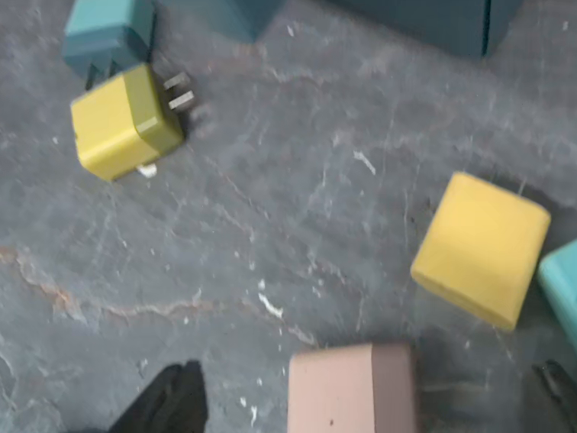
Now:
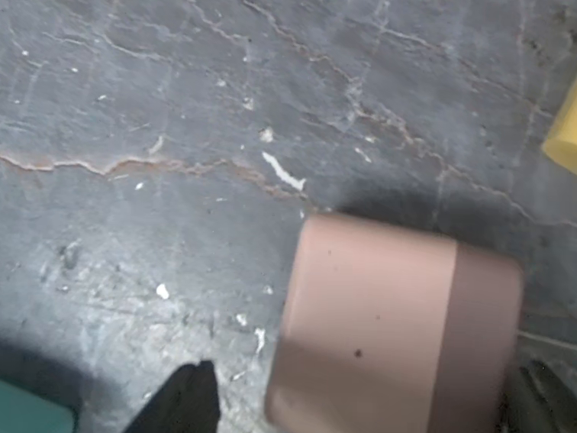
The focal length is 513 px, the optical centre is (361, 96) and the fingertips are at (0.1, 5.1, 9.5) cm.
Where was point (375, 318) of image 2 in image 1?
[337, 400]
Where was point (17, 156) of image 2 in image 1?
[115, 307]
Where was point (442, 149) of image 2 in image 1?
[362, 285]
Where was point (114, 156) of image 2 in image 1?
[172, 303]
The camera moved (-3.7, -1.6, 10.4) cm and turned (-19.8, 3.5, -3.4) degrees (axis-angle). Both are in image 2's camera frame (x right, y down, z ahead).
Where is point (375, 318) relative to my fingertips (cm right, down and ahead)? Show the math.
Same point in image 1: (337, 400)
Lens distortion: small, but non-square pixels can throw off triangulation
Depth ≈ 9.9 cm
Right of the camera ≈ 0.3 cm
Down from the camera ≈ 4.0 cm
From the fingertips = (right, down, depth) − fingertips = (0.3, 4.0, 9.9) − (0.1, 5.1, 9.5) = (0.2, -1.1, 0.4) cm
Is that point where the fingertips would close? maybe
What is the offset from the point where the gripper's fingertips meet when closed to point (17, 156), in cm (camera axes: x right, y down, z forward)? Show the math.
Same point in image 1: (115, 307)
Lens distortion: small
With the camera's turn undone = (115, 307) rotated by (19.8, -3.5, 3.4) degrees = (88, 107)
Shift in x = 88 − 17 = 71 px
Pixels from centre = 88 − 361 = -273 px
Depth = (focal length × move right − pixels from centre × move ahead) ÷ shift = (513 × (-3.7) − (-273) × 10.4) ÷ 71 = (-1898.1 − (-2839.2)) ÷ 71 = 941.1 ÷ 71 = 13.3 cm
Right of the camera ≈ -9.0 cm
Down from the camera ≈ 1.4 cm
From the fingertips = (right, down, depth) − fingertips = (-9.0, 1.4, 13.3) − (0.1, 5.1, 9.5) = (-9.1, -3.7, 3.8) cm
Is that point where the fingertips would close? no
